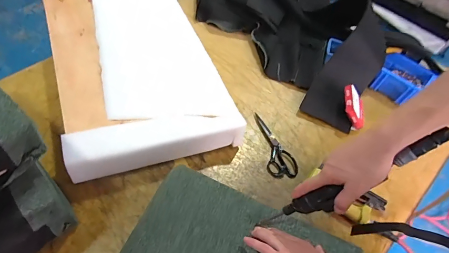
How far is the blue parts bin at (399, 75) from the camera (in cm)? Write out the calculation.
Opposite edges: (385, 56), (430, 83)
Physical size ~ 17.4 cm
Size in the image = sqrt((430 - 385)**2 + (83 - 56)**2) = 52 px
Focal length ~ 290 px
Depth = focal length * physical size / size in the image = 290 * 17.4 / 52 = 97.0 cm
